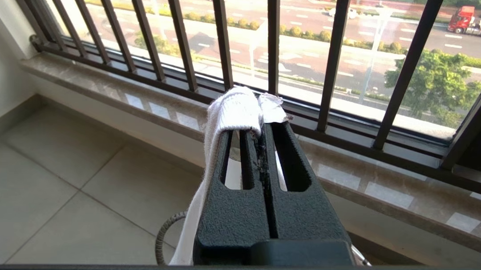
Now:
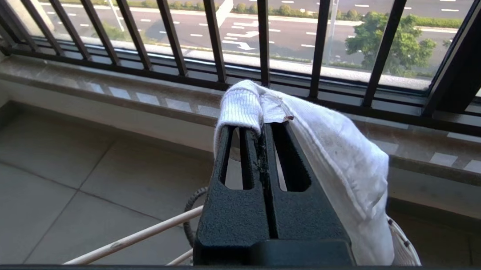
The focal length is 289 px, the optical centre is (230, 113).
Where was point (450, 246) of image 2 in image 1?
out of view
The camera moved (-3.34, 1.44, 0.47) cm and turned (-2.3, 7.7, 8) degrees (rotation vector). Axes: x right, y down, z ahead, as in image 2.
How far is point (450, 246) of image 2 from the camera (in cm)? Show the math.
Same point in image 1: out of view, so can't triangulate
Depth ≈ 78.9 cm
